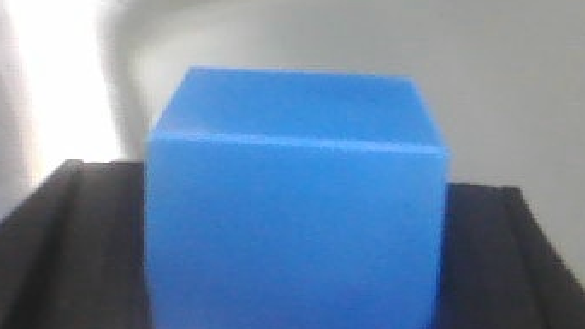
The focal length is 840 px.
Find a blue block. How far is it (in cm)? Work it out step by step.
Pixel: (295, 185)
Opposite edges: (146, 233), (439, 249)
Span in pixels = √((439 − 146)² + (249 − 233)²) = 293 px
Actual span ≈ 3.2 cm
Distance = focal length × actual span ÷ span in pixels = 840 × 3.2 ÷ 293 = 9.2 cm
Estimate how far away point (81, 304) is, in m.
0.085
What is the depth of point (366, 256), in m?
0.092
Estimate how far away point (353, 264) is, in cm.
9.2
